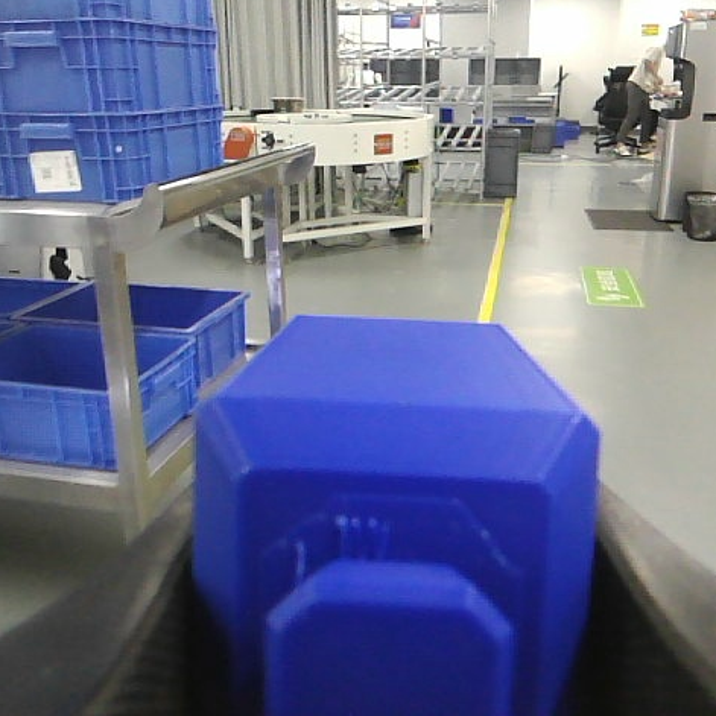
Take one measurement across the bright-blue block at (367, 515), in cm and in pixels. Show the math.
True span: about 4.6 cm
Edge pixels: (196, 514), (593, 518)
Span in the image = sqrt((593 - 196)^2 + (518 - 514)^2) = 397 px
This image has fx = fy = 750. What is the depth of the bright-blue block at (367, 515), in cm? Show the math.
Distance from the camera = focal length * true span / span in the image = 750 * 4.6 / 397 = 8.7 cm
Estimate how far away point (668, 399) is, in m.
2.705
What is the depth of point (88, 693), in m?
0.062
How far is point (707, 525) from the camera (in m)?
1.962
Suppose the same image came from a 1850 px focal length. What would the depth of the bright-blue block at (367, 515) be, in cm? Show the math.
Distance from the camera = focal length * true span / span in the image = 1850 * 4.6 / 397 = 21.4 cm
